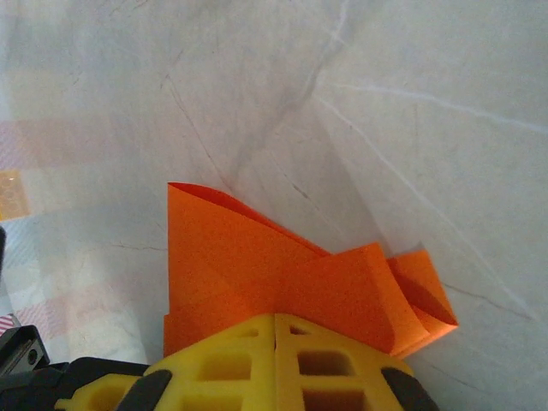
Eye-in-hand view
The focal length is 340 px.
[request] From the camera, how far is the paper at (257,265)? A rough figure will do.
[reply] 0.09 m.
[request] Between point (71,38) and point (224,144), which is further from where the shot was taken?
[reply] Point (71,38).
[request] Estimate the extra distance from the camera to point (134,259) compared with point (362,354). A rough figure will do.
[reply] 0.09 m.
